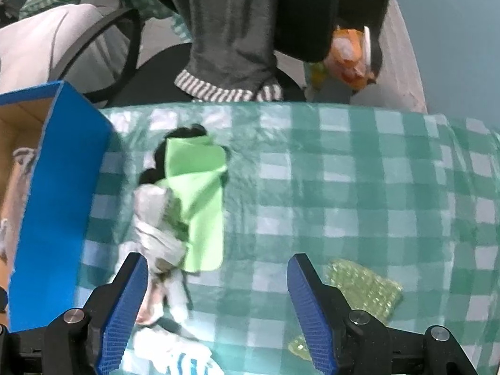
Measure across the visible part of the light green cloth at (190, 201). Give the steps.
True size ~ 13.9 cm
Edge pixels: (188, 272), (193, 137)
Size in pixels = sqrt((193 - 188)**2 + (272 - 137)**2) = 135 px
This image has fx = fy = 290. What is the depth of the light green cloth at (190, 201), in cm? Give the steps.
Distance from the camera = focal length * true size / size in pixels = 290 * 13.9 / 135 = 29.9 cm
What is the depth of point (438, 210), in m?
0.258
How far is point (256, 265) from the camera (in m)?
0.290
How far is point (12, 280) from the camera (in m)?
0.218
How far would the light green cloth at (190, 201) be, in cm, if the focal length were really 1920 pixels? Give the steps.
Distance from the camera = focal length * true size / size in pixels = 1920 * 13.9 / 135 = 197.7 cm
